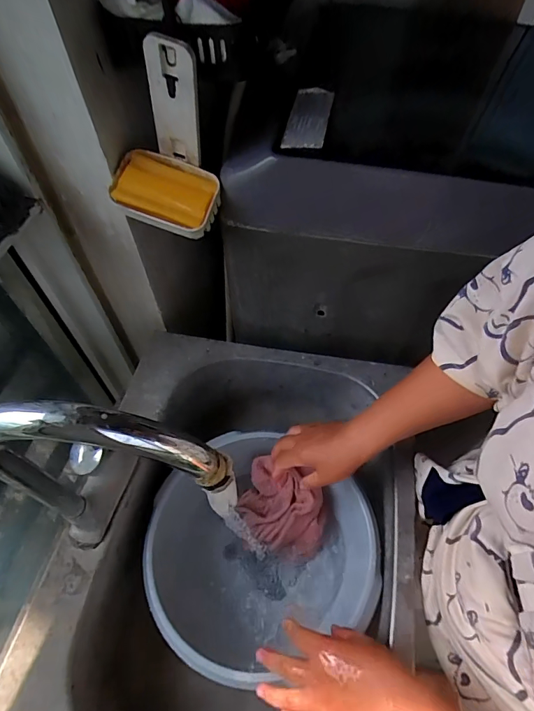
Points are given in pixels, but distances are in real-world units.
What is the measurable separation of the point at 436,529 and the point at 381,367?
0.818ft

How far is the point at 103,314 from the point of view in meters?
0.719

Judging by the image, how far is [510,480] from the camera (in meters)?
0.291

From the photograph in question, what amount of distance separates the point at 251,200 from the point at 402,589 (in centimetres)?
47.7

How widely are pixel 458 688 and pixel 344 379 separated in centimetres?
36.8

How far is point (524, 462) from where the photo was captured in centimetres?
28.4

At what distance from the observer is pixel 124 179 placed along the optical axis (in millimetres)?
481

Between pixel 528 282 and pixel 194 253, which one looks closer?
pixel 528 282

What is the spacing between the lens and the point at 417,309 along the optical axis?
0.564 m

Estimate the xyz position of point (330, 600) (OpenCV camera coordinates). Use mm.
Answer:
(86, 335, 563)

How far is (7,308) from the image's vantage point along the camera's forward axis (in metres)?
0.700

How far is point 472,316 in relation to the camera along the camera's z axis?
15.38 inches

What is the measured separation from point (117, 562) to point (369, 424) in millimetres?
357

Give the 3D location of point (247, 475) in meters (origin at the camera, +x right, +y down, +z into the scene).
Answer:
(-0.031, 0.192, 0.659)

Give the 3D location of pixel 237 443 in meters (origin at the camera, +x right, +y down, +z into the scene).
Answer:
(-0.042, 0.129, 0.603)

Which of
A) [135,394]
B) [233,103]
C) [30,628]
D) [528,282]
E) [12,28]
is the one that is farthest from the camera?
[135,394]

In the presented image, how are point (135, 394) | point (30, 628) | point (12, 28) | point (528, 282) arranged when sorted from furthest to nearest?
point (135, 394)
point (30, 628)
point (12, 28)
point (528, 282)

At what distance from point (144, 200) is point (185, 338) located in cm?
23.4

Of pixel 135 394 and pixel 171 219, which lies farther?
pixel 135 394

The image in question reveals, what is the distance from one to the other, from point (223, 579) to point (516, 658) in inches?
14.77

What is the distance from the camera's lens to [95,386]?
92.5 cm

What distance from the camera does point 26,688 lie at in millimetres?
416
